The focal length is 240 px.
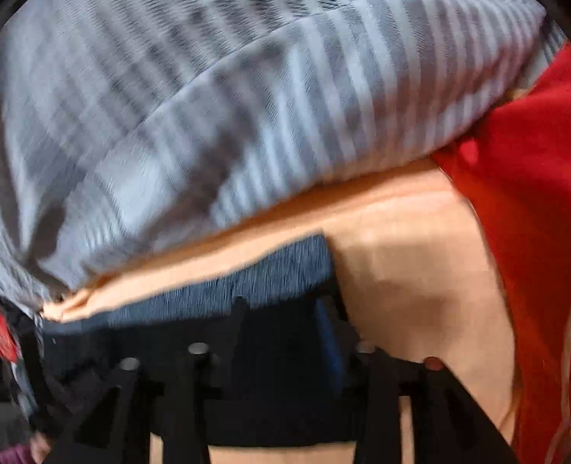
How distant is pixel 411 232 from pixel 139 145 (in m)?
0.204

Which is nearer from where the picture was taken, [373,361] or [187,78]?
[373,361]

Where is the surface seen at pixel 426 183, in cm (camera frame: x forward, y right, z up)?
(17.0, 11.7, 4.1)

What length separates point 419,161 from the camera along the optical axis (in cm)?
17.8

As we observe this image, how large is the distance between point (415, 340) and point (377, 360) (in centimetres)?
10.0

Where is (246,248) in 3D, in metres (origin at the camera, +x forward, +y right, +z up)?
(0.217, -0.036, -0.015)

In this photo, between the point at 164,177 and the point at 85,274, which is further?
the point at 85,274

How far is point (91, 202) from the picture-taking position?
0.149 metres

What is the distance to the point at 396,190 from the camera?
0.177 m

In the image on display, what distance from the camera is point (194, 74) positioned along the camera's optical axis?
0.331 ft

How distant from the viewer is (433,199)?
16.4 centimetres

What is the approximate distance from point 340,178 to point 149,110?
5.66 inches

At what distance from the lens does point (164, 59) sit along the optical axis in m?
0.091

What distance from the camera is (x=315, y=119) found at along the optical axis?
12.6 cm

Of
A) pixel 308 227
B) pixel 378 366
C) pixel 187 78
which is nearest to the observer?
pixel 378 366

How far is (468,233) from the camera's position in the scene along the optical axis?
0.145 meters

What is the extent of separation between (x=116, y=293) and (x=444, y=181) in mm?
426

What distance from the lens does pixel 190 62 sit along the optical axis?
0.095 m

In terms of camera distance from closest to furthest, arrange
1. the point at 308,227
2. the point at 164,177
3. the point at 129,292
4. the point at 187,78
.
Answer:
the point at 187,78 < the point at 164,177 < the point at 308,227 < the point at 129,292

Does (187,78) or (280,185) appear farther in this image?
(280,185)

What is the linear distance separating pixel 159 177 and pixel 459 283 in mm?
224

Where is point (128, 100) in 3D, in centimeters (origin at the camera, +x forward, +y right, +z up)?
(10.4, -9.4, 8.2)
